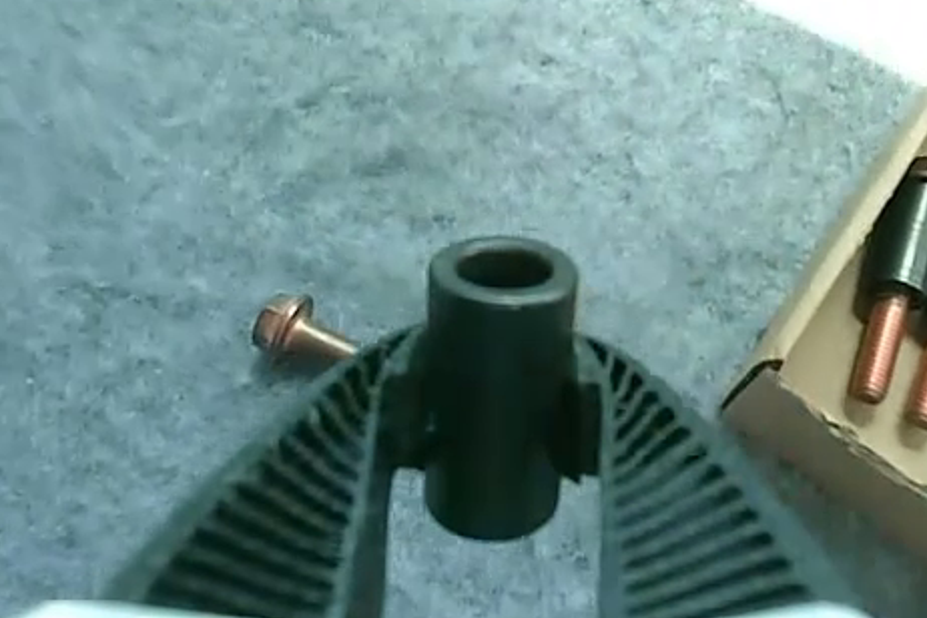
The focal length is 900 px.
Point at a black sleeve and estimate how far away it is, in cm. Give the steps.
Pixel: (502, 374)
Opposite edges: (488, 540), (501, 238)
Apparent span = sqrt((501 - 488)^2 + (540 - 238)^2) = 302 px
Real span ≈ 3.7 cm
Depth = focal length * real span / apparent span = 900 * 3.7 / 302 = 11.0 cm
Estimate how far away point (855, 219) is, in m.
0.221
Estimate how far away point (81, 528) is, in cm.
22.6
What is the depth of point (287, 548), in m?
0.082
